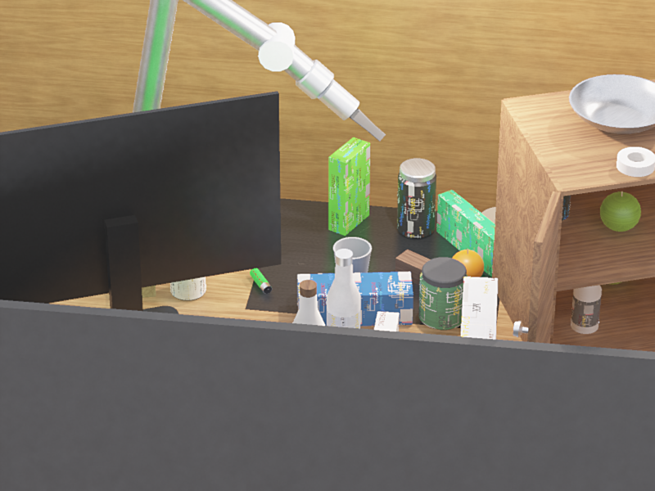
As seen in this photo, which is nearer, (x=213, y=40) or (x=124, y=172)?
(x=124, y=172)

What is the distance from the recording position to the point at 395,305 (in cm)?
398.3

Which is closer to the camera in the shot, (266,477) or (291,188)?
(266,477)

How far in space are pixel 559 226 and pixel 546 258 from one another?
0.352 feet

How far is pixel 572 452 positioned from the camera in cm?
358.6

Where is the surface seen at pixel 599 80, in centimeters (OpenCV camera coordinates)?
(48.5, -29.4, 388.0)

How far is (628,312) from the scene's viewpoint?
4029 mm

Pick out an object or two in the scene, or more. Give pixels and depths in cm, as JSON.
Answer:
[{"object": "battery", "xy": [260, 281], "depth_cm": 409.6}, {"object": "monitor", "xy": [139, 200], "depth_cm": 379.5}]

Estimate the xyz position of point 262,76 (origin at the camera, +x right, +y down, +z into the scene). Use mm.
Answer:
(-134, -347, 4471)

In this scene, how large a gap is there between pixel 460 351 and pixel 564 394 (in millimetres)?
184

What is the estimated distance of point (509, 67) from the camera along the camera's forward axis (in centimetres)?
438.4

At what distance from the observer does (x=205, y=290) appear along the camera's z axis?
4.08m

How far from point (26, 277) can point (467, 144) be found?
109.6cm

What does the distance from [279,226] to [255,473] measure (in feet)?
1.55

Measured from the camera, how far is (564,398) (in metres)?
3.52

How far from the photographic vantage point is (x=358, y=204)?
4.25 metres

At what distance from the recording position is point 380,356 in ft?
11.57
